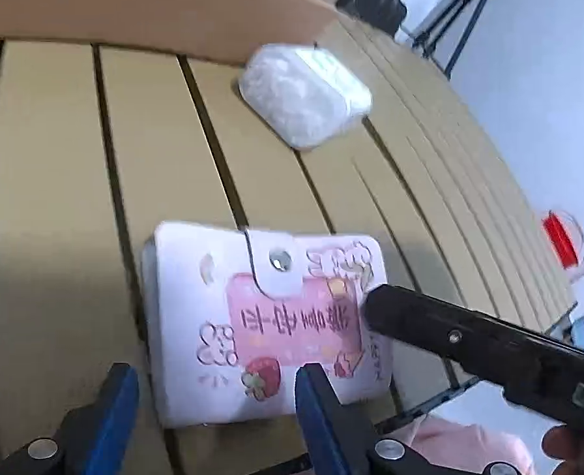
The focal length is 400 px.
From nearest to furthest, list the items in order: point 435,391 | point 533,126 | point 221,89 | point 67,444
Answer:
point 67,444, point 435,391, point 221,89, point 533,126

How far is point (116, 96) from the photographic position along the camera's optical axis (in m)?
0.186

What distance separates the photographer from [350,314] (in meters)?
0.165

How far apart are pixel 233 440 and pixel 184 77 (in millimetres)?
204

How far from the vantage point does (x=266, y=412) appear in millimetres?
132

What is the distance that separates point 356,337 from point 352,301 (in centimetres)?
1.5

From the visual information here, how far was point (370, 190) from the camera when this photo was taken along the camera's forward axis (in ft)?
0.917

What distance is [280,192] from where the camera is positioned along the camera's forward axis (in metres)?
0.217

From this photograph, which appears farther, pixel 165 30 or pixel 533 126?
pixel 533 126

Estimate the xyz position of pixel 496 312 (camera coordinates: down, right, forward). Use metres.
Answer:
(0.059, 0.181, 0.312)

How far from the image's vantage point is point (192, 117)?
0.210 m

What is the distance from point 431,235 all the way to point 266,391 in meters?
0.211

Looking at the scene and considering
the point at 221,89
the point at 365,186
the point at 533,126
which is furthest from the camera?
the point at 533,126

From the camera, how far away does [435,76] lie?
26.24 inches

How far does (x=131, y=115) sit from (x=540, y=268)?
51.8 centimetres

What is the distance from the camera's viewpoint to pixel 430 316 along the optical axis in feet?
0.457

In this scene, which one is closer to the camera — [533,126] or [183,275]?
[183,275]

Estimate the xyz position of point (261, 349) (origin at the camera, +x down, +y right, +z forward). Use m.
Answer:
(0.039, -0.010, 0.138)

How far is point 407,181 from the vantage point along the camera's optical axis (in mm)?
323

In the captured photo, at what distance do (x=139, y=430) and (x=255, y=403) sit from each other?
41mm

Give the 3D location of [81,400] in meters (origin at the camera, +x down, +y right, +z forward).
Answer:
(0.051, -0.064, 0.104)

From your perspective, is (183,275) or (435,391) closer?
(183,275)

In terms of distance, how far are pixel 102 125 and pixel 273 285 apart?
4.39 inches
